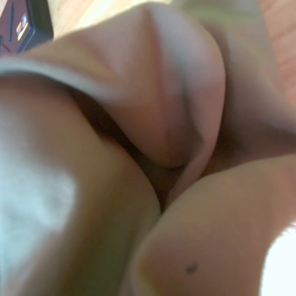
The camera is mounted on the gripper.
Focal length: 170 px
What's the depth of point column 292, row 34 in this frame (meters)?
0.09 m.
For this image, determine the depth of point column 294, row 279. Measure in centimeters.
10 cm.
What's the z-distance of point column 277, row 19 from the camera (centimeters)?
9 cm.
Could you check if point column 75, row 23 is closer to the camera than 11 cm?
No.
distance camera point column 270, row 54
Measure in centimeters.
9 cm.
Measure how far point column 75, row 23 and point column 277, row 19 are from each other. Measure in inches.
9 in.
